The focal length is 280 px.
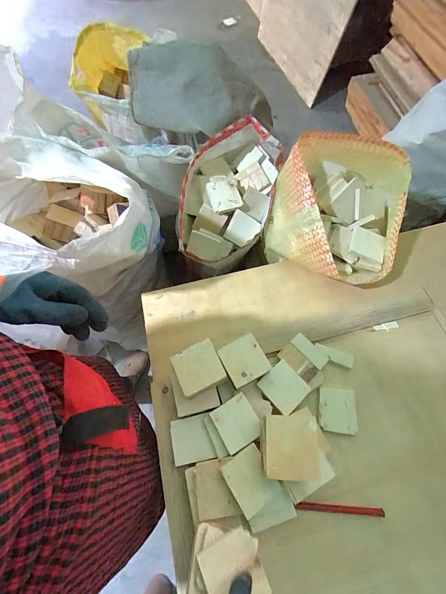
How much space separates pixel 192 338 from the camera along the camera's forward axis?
69.8 centimetres

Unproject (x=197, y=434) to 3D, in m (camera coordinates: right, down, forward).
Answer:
(-0.053, 0.279, 0.571)

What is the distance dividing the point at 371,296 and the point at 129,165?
0.791m

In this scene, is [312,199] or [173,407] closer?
[173,407]

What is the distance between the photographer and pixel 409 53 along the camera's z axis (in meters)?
1.496

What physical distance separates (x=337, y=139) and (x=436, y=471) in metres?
0.770

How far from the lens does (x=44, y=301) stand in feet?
1.097

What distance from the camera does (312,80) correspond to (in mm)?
2191

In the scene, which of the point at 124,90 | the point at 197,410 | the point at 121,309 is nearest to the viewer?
the point at 197,410

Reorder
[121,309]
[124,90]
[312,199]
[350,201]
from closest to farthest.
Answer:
1. [312,199]
2. [350,201]
3. [121,309]
4. [124,90]

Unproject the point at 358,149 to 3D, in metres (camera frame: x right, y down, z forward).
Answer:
(0.351, -0.383, 0.727)

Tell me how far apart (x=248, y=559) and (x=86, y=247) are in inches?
21.97

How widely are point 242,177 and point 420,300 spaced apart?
1.968 feet

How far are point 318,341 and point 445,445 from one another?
1.016 ft

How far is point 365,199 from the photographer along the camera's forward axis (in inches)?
29.60

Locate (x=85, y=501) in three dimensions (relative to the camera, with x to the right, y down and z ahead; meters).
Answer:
(-0.149, 0.220, 0.303)

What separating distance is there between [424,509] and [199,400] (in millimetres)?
473

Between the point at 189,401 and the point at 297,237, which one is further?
the point at 297,237

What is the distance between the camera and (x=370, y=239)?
74.8cm

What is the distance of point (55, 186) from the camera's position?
91.9cm

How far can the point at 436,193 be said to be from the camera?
1.054 m

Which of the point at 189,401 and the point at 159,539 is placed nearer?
the point at 189,401

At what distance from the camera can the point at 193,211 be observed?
0.925 meters
